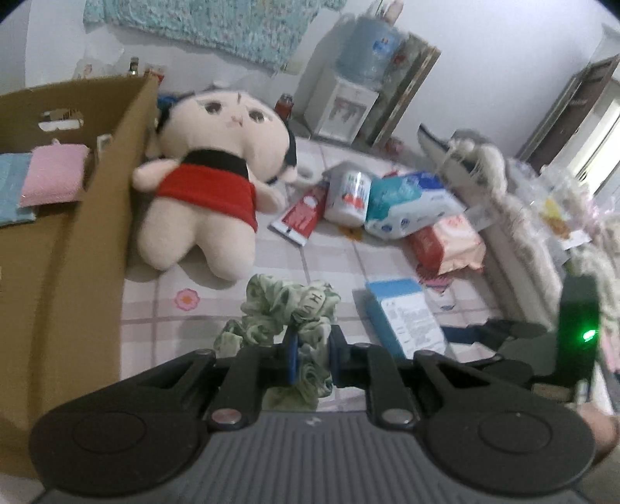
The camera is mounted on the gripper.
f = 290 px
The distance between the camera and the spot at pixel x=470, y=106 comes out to 1.74 metres.
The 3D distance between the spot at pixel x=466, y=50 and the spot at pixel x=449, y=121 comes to 0.59 metres.
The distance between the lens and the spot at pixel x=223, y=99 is 0.26 metres.
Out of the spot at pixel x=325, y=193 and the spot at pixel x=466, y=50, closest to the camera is the spot at pixel x=325, y=193.
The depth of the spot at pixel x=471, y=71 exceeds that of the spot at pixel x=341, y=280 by 1.19 metres.
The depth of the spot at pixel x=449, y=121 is 1.82 metres.
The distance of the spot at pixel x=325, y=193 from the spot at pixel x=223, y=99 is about 0.17 metres.
